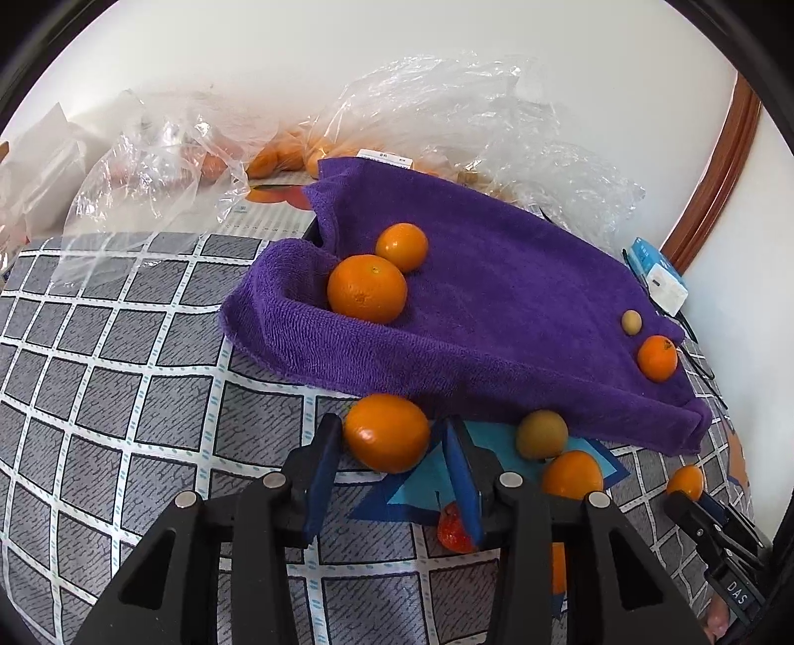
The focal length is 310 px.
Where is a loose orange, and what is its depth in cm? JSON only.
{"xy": [387, 432], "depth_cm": 10.4}
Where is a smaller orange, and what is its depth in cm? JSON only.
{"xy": [402, 246], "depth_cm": 17.6}
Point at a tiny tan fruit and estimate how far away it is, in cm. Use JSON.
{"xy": [631, 323], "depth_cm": 23.1}
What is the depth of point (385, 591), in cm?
8.5
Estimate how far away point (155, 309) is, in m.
0.13
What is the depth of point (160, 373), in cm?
11.2
